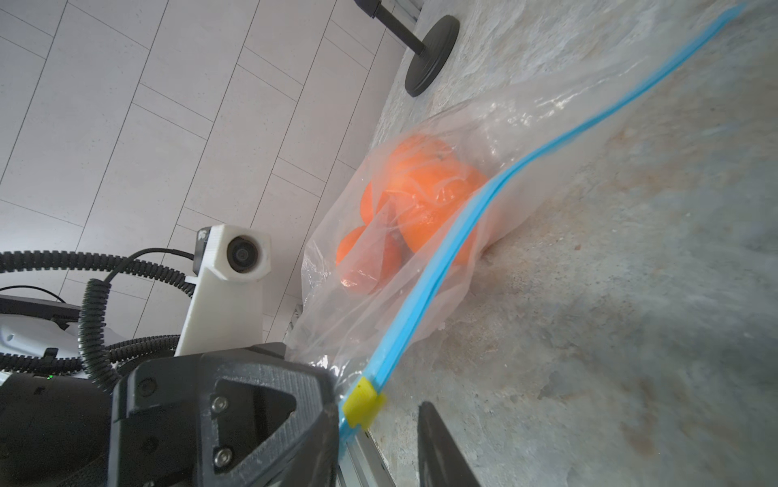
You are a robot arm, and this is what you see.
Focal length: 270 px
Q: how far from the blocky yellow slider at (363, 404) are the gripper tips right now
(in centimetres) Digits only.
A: 0.9
